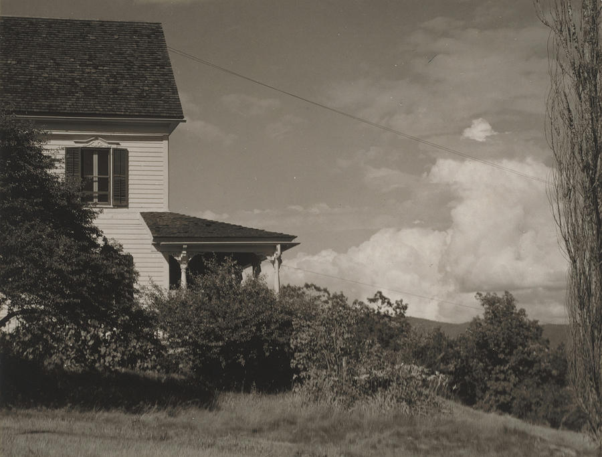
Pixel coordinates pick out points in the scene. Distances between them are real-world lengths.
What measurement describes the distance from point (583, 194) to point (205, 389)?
31.1ft

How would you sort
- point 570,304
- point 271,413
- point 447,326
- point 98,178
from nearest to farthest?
point 570,304 → point 271,413 → point 98,178 → point 447,326

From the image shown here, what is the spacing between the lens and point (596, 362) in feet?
34.7

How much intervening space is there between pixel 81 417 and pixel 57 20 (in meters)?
16.1

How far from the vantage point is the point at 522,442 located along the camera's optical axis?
1305cm

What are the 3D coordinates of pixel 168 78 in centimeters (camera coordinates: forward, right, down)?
(2312, -416, -472)

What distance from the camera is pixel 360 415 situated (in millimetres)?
14891

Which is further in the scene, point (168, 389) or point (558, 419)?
point (558, 419)

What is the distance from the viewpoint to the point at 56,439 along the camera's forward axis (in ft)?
34.7

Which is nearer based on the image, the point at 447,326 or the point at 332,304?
the point at 332,304

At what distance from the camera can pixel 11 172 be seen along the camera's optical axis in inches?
511

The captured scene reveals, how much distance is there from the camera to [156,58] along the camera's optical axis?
23.9 meters

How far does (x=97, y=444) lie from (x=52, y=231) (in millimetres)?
4156

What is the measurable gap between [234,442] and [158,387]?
15.2 ft

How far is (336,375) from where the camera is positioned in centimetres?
1588

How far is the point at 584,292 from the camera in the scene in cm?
1063

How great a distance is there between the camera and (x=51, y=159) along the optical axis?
13.8 m

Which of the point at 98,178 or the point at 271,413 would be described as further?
the point at 98,178

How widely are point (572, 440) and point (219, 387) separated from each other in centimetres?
782

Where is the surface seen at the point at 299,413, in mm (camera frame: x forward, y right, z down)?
(14930, -34, 3771)

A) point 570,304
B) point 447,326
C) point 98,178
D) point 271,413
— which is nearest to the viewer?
point 570,304

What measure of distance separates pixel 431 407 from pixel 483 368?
378 inches

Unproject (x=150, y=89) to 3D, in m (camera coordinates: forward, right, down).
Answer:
(22.58, -4.62, -4.28)
